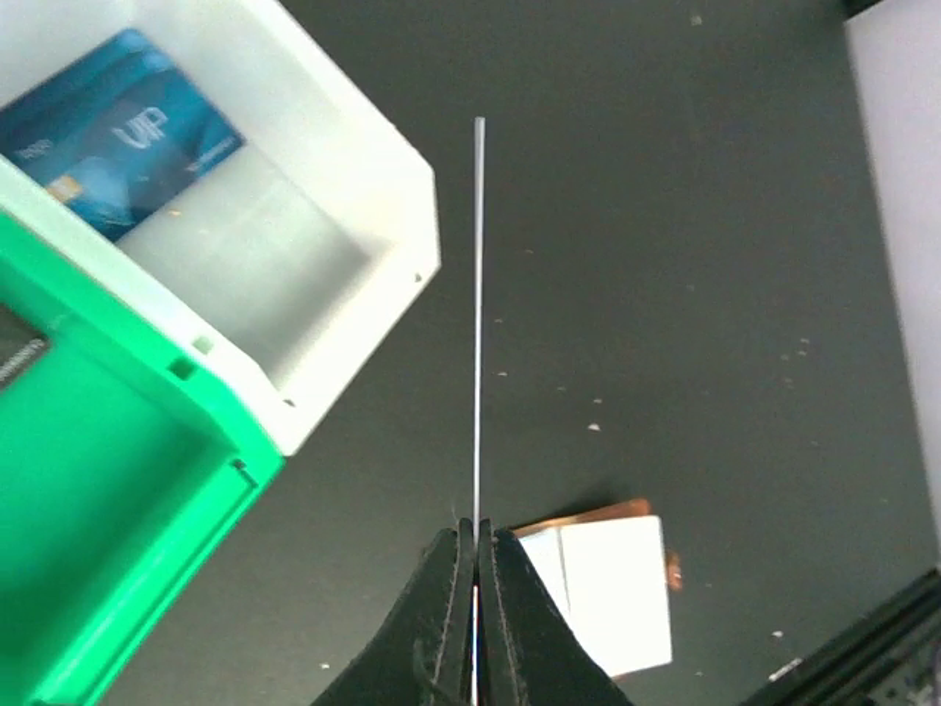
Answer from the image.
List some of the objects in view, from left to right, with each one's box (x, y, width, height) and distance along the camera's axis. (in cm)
- white plastic box: [0, 0, 440, 454]; 28.1 cm
- green plastic box: [0, 212, 284, 494]; 23.3 cm
- blue bank card: [0, 29, 244, 212]; 24.1 cm
- brown leather wallet: [513, 499, 169, 92]; 38.3 cm
- white plastic box: [520, 516, 152, 162]; 34.8 cm
- white plastic box: [847, 0, 94, 537]; 69.5 cm

